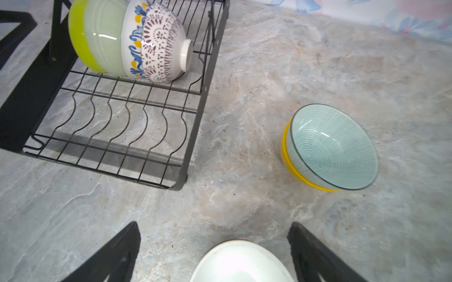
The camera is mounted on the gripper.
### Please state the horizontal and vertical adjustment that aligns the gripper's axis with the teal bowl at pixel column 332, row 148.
0.180 m to the right, then 0.032 m down

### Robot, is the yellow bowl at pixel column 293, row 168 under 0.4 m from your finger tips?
Yes

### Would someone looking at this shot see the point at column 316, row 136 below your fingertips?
No

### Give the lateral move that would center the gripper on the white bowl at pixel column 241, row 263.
0.032 m to the right

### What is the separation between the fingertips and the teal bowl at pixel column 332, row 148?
0.239 m

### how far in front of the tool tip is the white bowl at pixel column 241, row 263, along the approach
0.054 m

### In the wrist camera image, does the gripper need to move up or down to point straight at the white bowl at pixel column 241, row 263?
Down

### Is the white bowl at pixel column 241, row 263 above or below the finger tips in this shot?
Below

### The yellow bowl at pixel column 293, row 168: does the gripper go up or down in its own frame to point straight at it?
Down

